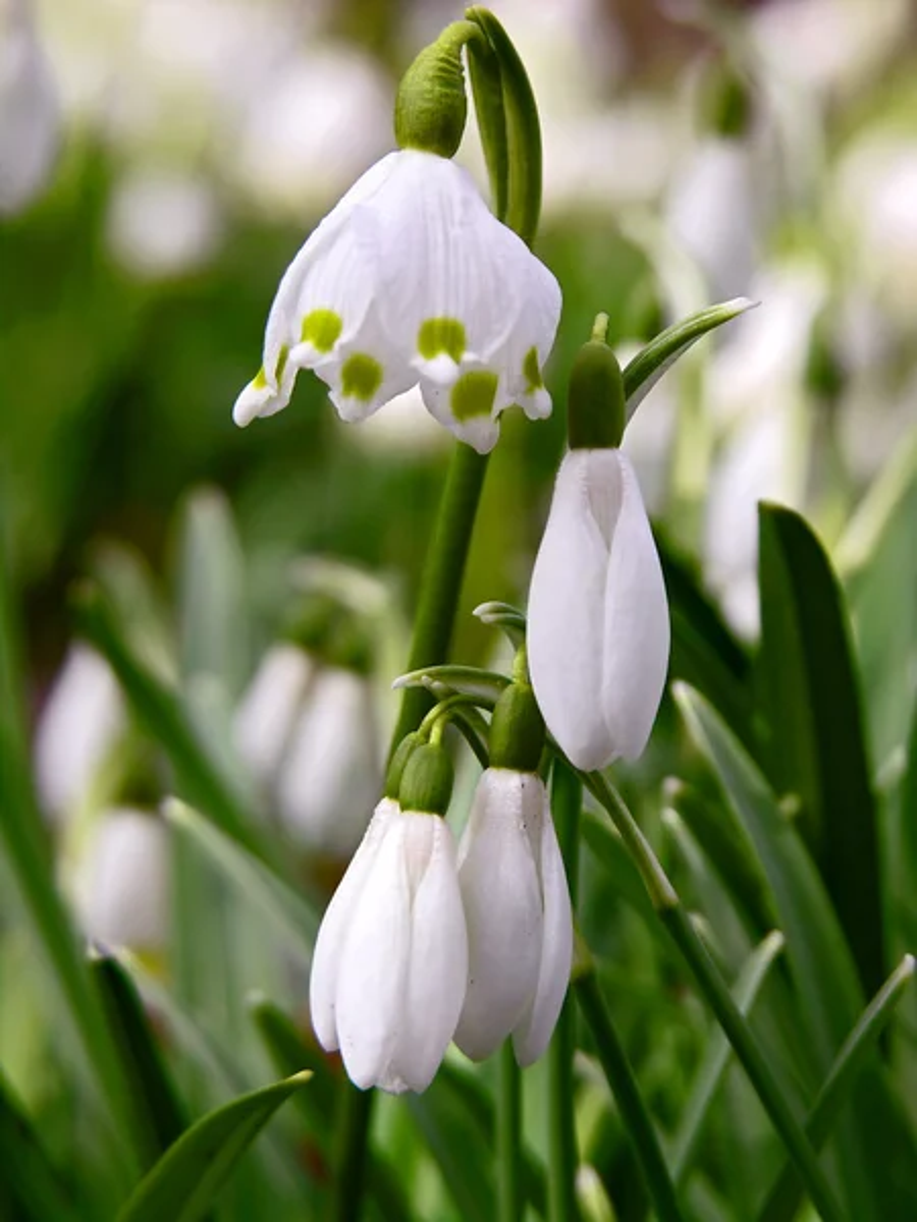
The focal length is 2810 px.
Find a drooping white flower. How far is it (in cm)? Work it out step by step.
Position in the image: (412, 304)
Edges: (270, 316), (559, 292)
Size in the image = √((559 - 270)² + (316 - 292)²) = 290 px
Real size ≈ 2.2 cm
Distance = focal length · real size / size in the image = 2810 · 2.2 / 290 = 21.3 cm
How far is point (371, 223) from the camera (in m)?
0.214
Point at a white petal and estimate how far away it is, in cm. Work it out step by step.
Position in the image: (573, 605)
Edges: (569, 756), (581, 451)
Size in the image = √((581 - 569)² + (756 - 451)²) = 305 px
Real size ≈ 2.3 cm
Distance = focal length · real size / size in the image = 2810 · 2.3 / 305 = 21.2 cm
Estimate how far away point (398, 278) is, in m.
0.211
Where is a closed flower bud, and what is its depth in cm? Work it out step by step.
Position in the image: (598, 612)
Edges: (594, 453), (602, 766)
Size in the image = √((602 - 594)² + (766 - 453)²) = 313 px
Real size ≈ 2.4 cm
Distance = focal length · real size / size in the image = 2810 · 2.4 / 313 = 21.5 cm
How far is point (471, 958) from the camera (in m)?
0.218
